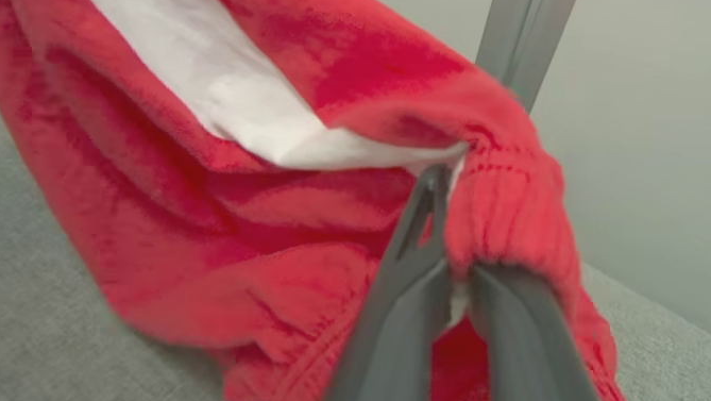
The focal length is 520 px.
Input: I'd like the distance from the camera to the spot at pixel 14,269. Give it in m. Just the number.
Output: 0.232
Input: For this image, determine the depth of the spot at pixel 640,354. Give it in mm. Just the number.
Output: 250
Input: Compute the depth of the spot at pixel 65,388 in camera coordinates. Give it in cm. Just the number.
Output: 20.2
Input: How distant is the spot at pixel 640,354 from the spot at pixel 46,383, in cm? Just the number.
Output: 24.9
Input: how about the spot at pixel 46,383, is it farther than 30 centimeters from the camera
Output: no
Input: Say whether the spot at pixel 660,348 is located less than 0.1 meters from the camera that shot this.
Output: no
